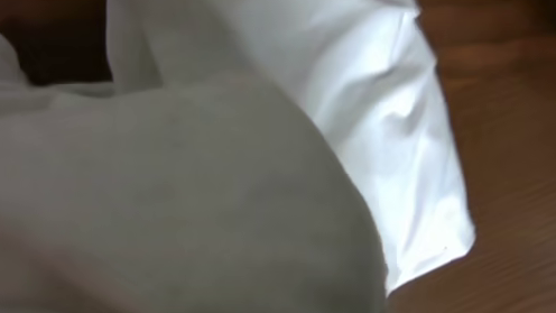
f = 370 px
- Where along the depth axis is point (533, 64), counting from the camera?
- around 0.228 m
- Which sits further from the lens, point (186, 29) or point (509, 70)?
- point (509, 70)
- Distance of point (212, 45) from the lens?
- around 0.194 m
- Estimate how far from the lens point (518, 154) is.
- around 0.228 m
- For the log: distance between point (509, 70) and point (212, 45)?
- around 0.187 m
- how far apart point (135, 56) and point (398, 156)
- around 0.142 m
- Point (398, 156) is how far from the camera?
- around 0.187 m
